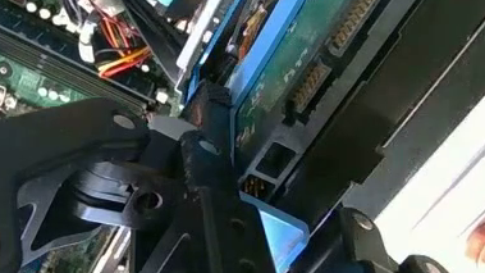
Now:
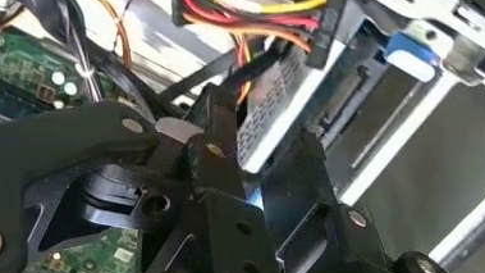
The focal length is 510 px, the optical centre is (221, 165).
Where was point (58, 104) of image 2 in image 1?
[30, 6]
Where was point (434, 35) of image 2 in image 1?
out of view
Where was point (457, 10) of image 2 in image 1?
out of view
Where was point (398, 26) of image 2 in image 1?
out of view
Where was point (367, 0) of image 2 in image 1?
out of view
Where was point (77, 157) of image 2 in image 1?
on the gripper
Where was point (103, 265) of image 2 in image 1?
hidden
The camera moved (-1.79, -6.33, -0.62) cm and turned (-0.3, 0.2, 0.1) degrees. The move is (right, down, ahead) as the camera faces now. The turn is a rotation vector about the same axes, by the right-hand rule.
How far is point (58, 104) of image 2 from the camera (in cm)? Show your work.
Match in image 1: (30, 6)
Lens distortion: small
With the camera's turn undone = (30, 6) rotated by (0.3, -0.2, -0.1) degrees = (27, 3)
Shift in y = 3 - 104 = -101 px
Pixels from centre = 3 - 165 = -162 px
Depth = (focal length · move down - pixels from centre · move ahead) / shift = (510 · (-6.33) - (-162) · (-0.62)) / (-101) = (-3228.3 - 100.44) / (-101) = -3328.74 / (-101) = 33.0 cm
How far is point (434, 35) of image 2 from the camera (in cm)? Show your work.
Match in image 1: out of view, so can't triangulate
Estimated depth ≈ 16.5 cm
